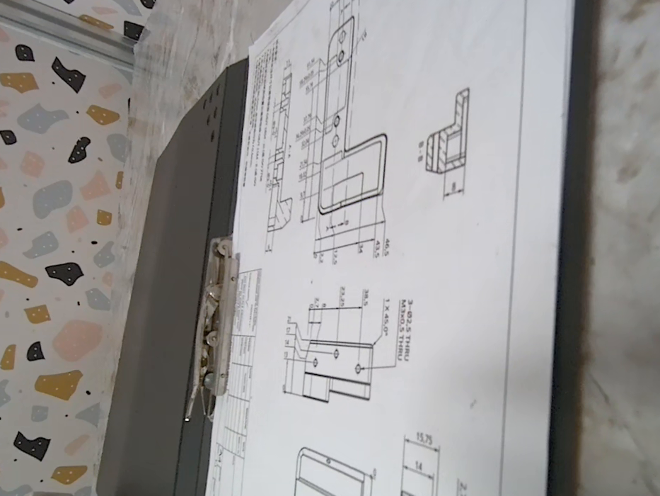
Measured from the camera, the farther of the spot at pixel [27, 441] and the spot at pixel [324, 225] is the spot at pixel [27, 441].
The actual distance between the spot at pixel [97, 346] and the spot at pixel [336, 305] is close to 71 cm.
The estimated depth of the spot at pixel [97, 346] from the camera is 78 cm.
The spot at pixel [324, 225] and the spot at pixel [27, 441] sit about 73 cm from each other.
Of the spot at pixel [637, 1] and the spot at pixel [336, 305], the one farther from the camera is the spot at pixel [336, 305].
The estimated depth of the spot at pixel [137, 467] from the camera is 40 cm.
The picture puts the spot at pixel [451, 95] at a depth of 14 cm.
